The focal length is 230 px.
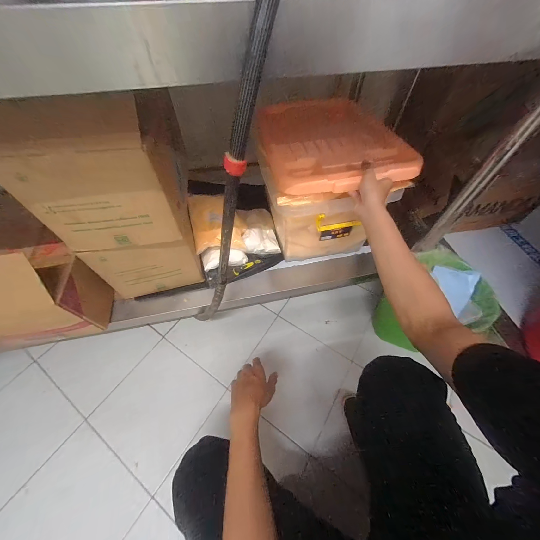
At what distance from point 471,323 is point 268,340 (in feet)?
1.969

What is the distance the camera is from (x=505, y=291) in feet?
2.943

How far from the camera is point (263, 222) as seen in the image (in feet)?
2.716

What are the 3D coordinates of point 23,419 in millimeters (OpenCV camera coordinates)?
(-909, 550, 837)

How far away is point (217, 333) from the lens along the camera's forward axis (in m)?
0.840

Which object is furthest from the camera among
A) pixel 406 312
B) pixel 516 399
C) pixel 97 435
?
pixel 97 435

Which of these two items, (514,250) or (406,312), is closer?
(406,312)

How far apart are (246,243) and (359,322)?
20.03 inches

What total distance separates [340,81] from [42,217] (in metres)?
0.902

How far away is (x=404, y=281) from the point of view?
0.418 m

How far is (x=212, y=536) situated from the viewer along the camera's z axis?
0.374m

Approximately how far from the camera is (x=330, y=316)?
88.7 cm

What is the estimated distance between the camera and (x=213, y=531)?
14.83 inches

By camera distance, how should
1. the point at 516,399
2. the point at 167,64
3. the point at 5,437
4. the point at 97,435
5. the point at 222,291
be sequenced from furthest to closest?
the point at 5,437 > the point at 97,435 > the point at 167,64 > the point at 222,291 > the point at 516,399

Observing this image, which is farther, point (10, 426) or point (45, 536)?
point (10, 426)

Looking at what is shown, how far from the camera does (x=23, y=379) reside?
862 millimetres

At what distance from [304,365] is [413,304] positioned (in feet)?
1.532

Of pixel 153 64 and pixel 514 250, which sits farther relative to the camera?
pixel 514 250

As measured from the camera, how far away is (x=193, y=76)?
64.1cm

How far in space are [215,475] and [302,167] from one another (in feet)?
2.256

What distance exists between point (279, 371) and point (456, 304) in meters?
0.574

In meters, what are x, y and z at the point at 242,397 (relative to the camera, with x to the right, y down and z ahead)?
(-0.052, 0.239, 0.425)

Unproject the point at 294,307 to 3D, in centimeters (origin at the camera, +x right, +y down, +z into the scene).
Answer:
(9.7, 14.9, 90.9)
